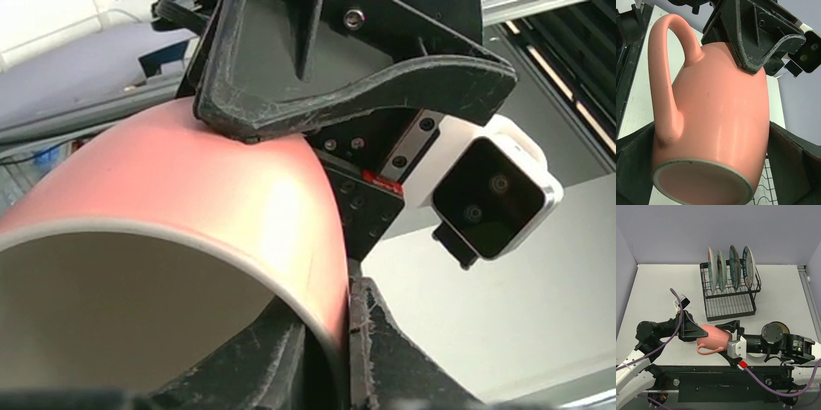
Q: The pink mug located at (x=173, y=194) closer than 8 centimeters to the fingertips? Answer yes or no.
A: yes
